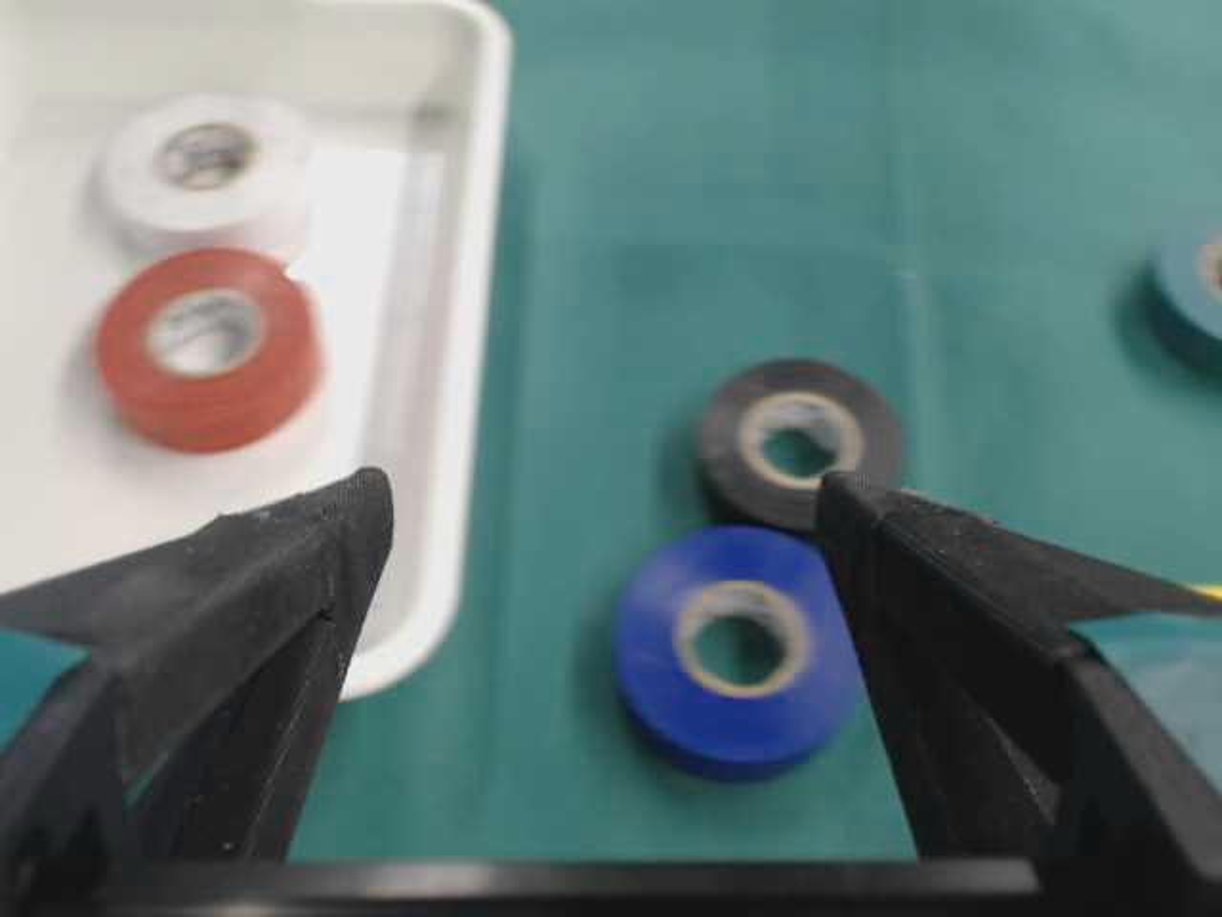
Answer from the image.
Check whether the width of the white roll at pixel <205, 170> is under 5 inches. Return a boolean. true
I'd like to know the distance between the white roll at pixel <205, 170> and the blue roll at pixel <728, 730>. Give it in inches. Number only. 11.5
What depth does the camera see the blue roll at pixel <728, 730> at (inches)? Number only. 13.5
